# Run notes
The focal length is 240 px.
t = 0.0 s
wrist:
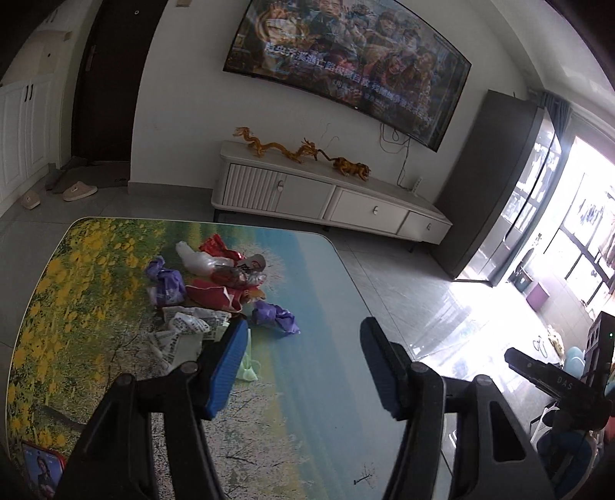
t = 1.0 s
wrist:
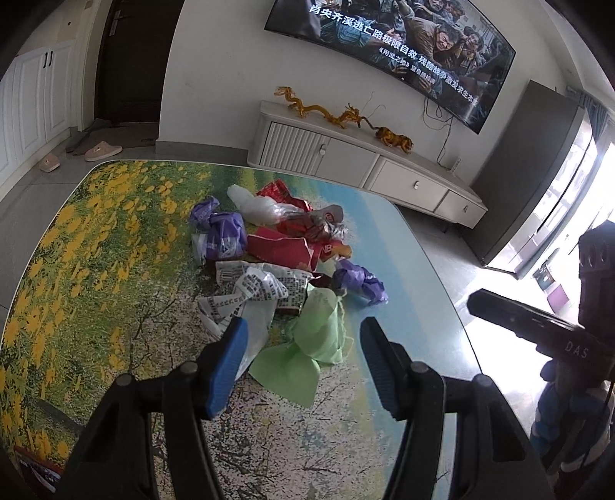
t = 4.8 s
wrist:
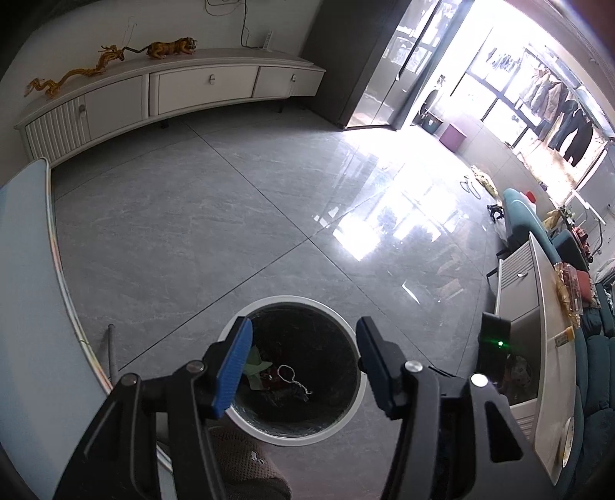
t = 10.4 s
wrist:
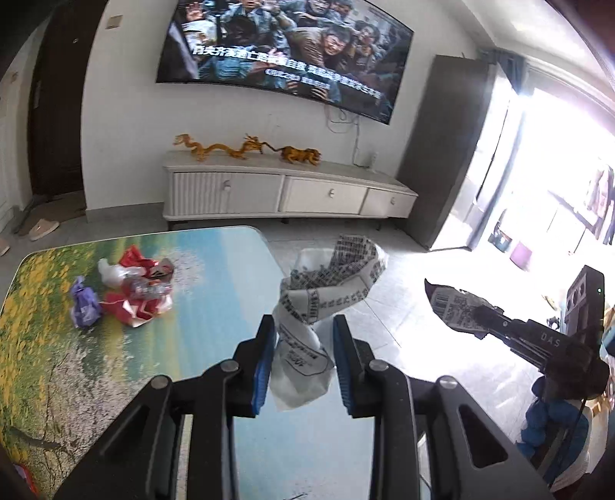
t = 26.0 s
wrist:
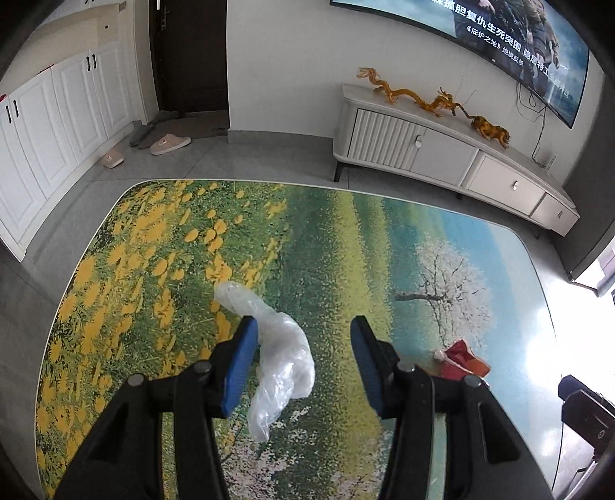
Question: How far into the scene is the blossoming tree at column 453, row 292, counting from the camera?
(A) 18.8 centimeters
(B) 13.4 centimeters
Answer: (A)

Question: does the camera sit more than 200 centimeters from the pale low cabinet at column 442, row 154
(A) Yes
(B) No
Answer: (B)

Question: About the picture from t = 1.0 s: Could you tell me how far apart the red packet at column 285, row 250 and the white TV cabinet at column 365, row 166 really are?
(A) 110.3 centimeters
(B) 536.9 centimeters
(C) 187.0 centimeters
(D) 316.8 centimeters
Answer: (A)

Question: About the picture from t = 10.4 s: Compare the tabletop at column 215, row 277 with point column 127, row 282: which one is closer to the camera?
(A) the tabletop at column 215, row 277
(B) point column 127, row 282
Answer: (B)

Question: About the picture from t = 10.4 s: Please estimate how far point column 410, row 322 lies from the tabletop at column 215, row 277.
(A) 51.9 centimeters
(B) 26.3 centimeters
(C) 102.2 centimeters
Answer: (C)

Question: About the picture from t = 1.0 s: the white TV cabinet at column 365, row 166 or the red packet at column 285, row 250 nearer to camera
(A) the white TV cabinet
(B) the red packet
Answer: (B)

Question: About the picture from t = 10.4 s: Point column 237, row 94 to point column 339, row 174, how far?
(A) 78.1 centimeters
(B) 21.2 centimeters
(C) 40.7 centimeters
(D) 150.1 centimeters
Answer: (A)

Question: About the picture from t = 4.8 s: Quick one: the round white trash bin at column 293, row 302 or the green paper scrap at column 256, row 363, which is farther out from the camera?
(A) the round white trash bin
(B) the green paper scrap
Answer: (B)

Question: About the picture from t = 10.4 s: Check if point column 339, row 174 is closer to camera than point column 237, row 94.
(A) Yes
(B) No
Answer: (B)

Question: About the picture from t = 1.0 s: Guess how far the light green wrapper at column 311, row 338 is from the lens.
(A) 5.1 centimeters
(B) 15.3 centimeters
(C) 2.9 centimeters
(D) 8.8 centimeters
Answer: (B)

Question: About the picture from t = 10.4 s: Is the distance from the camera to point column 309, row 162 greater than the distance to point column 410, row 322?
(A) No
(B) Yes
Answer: (B)

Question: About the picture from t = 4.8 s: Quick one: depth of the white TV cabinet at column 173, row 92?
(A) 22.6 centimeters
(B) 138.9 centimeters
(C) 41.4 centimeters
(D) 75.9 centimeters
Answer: (D)

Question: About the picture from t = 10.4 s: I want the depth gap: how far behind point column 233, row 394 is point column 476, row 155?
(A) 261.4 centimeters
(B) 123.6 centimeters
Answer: (B)

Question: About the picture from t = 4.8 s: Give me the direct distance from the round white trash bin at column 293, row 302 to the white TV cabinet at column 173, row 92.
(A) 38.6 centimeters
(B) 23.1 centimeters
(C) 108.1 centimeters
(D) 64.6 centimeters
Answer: (C)

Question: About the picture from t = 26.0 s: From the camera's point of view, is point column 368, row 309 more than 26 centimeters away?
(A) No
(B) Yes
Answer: (A)

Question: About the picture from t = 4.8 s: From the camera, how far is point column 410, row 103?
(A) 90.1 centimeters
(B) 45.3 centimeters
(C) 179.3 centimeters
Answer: (C)

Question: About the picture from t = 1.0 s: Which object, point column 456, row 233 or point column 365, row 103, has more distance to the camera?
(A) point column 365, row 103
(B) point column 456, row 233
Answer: (B)

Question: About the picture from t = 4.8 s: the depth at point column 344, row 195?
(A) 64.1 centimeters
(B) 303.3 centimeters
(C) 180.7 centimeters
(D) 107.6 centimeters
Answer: (D)

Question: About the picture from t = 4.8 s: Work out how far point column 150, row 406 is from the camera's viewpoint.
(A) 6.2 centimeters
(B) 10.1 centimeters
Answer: (A)

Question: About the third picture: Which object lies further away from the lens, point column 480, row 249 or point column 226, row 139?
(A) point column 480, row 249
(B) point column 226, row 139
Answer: (A)

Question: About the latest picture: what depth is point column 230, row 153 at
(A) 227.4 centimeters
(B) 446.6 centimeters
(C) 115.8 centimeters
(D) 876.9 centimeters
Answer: (C)

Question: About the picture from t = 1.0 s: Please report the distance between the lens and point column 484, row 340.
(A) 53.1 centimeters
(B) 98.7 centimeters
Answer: (B)

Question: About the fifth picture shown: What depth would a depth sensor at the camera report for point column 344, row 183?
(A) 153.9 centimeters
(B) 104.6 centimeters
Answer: (B)

